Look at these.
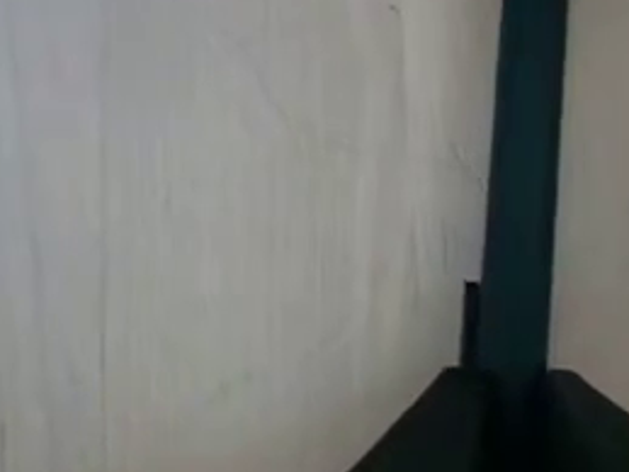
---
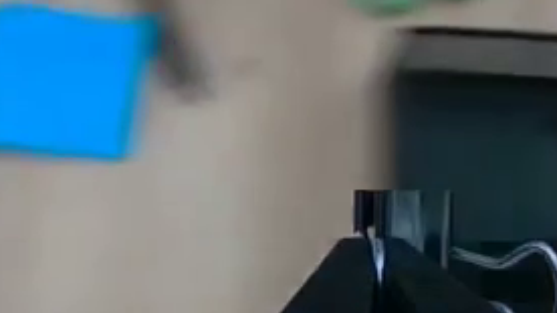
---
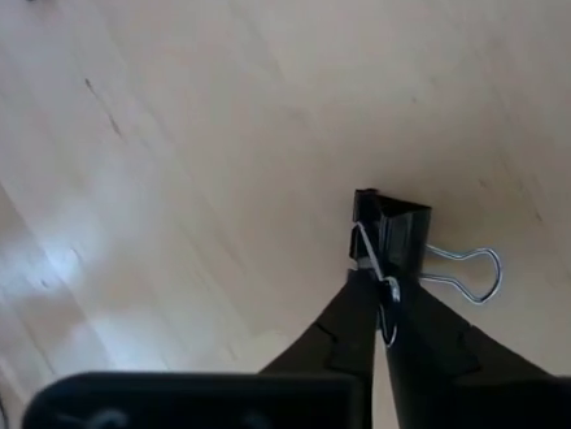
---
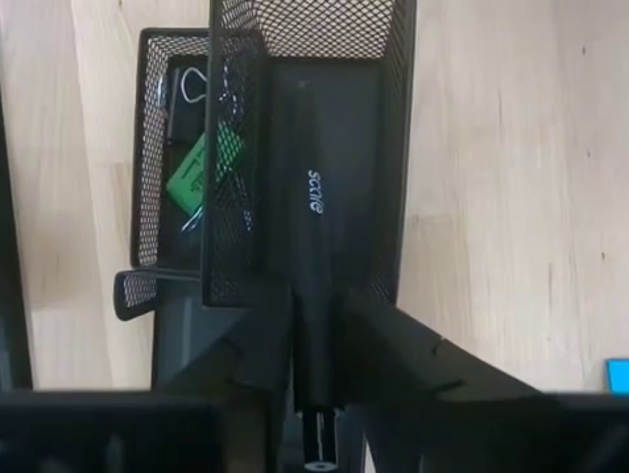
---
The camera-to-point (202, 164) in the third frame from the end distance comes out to 317mm.
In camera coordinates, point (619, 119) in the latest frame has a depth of 207mm.
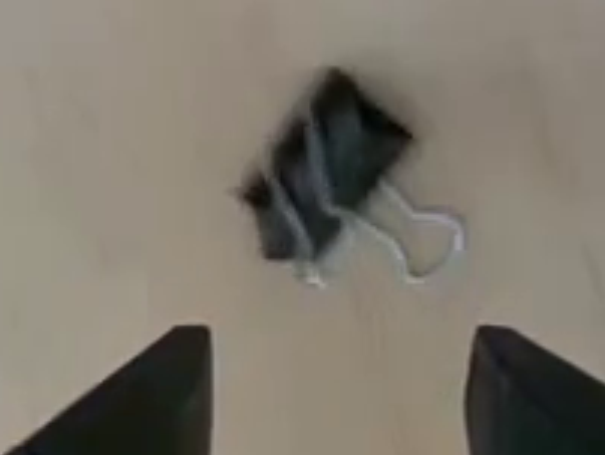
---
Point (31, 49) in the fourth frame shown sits 224mm from the camera.
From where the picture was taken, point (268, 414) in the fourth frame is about 63mm away.
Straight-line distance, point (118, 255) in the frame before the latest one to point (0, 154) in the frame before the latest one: 87mm.
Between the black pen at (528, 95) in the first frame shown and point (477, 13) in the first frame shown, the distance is 14mm.
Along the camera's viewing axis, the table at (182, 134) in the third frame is 137mm out.
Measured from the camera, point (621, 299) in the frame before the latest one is 209mm away.
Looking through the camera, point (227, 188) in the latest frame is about 195mm away.
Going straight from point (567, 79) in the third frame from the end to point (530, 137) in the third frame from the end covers 14mm.
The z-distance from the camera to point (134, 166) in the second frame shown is 313mm.
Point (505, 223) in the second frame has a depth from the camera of 321mm.
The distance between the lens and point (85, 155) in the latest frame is 206mm.
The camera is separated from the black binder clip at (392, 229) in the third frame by 104mm.
